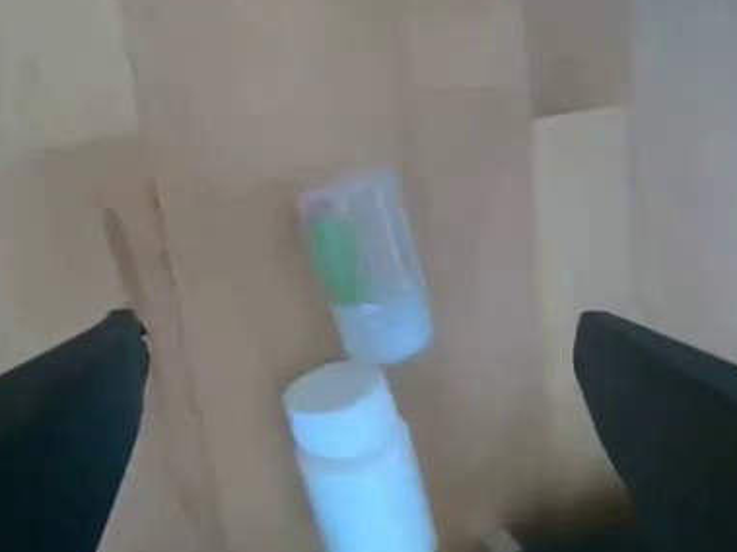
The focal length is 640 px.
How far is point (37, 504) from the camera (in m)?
0.075
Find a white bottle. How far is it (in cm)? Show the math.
Pixel: (347, 424)
Edge pixels: (308, 492), (416, 461)
Span in the image = √((416 − 308)² + (492 − 461)²) = 112 px
True span ≈ 3.8 cm
Depth = focal length × true span / span in the image = 640 × 3.8 / 112 = 21.7 cm
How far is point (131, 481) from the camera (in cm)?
21.3
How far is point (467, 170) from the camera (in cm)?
22.8
